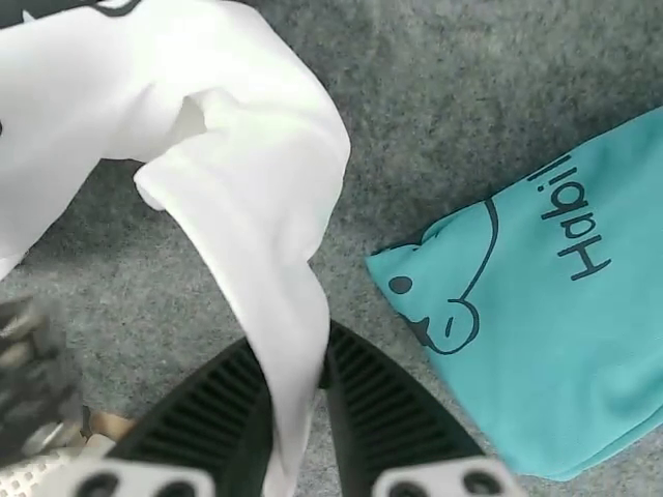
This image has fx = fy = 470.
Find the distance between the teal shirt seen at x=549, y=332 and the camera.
22.1 centimetres

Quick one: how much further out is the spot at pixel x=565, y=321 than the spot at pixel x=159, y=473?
14.7 centimetres

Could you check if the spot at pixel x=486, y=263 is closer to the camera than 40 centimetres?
yes

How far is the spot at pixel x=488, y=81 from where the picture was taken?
19.7 centimetres

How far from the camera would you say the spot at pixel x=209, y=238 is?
11.3 centimetres

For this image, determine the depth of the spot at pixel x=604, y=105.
20.2 centimetres

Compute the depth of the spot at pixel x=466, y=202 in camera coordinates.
21.6 centimetres

